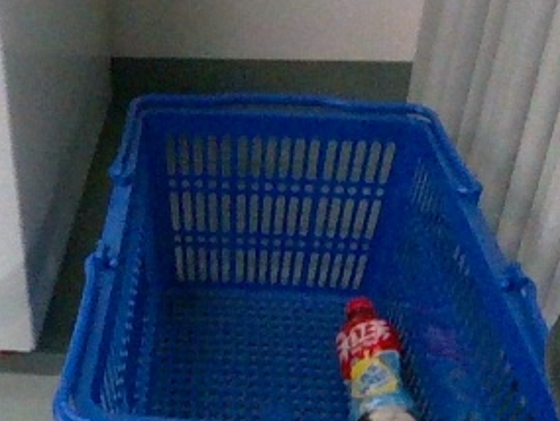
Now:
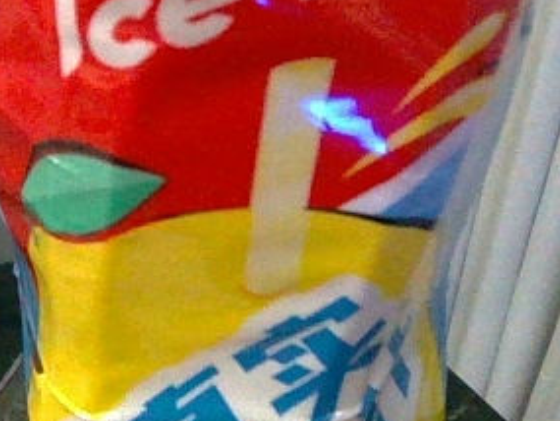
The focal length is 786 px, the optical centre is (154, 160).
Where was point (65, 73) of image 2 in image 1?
out of view
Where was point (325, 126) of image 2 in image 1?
out of view
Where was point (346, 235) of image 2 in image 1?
out of view
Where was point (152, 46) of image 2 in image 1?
out of view
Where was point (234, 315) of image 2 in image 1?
out of view
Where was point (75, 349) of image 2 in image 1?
moved
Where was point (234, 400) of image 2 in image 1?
out of view
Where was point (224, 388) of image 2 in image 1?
out of view
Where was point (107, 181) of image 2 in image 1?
out of view
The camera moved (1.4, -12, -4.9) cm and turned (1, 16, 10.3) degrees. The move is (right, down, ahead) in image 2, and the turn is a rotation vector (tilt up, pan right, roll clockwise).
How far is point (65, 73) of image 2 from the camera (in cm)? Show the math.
Match in image 1: out of view, so can't triangulate
Depth by eye: about 6.1 cm
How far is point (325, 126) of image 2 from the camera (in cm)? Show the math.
Match in image 1: out of view, so can't triangulate
Depth by eye: about 6.1 cm
